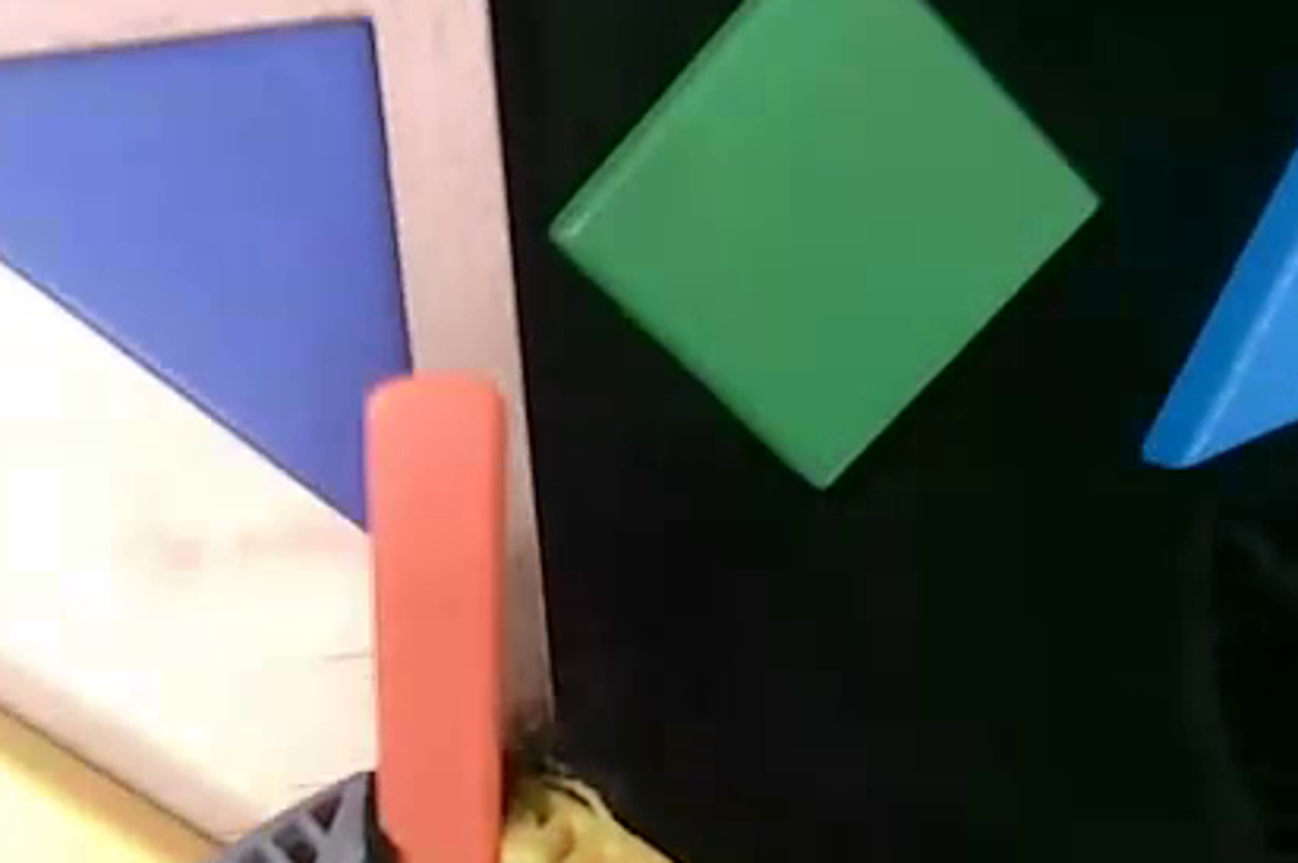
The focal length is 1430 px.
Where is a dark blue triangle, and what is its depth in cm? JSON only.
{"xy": [187, 193], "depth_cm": 12.2}
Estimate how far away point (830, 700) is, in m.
0.147
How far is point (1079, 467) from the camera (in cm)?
14.1
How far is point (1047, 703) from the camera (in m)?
0.149
